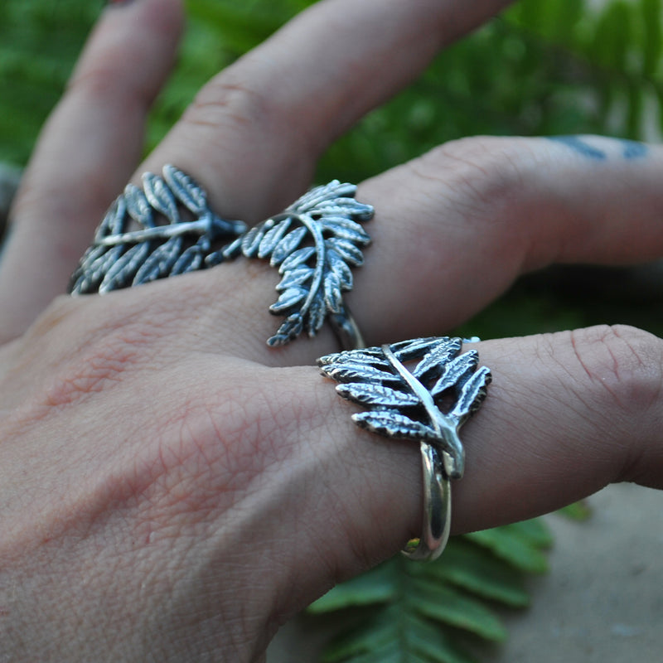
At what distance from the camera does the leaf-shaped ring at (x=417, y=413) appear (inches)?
4.3

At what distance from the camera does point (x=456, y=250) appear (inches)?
5.1

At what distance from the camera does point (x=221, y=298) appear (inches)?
5.0

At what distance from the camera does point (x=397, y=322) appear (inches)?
5.0

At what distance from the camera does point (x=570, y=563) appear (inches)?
5.7

